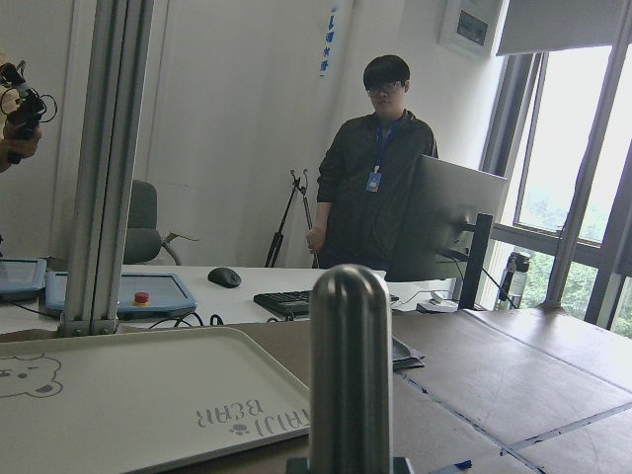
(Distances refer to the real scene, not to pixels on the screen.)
**How far apart, point to point, are the spot at pixel <390, 138> and the spot at pixel <125, 34>?**
165.6 cm

**how far is the spot at pixel <443, 255> from the spot at pixel <415, 317> in real life**
33.5 cm

**What depth would a depth sensor at the camera report for the spot at pixel <34, 353>?**
54.3 cm

**how far away is the spot at pixel <329, 21> from the spot at pixel <38, 114>**
199.4 cm

**the spot at pixel <415, 317> further from lens than the spot at pixel <443, 255>**
No

**Which is closer to the camera if you compare the spot at pixel <390, 138> and the spot at pixel <125, 34>?**
The spot at pixel <125, 34>

**What distance separates the spot at pixel <329, 21> from the camera?**
268.5 cm

**How far away from the viewer does the spot at pixel <38, 114> sit?**
111.6 cm

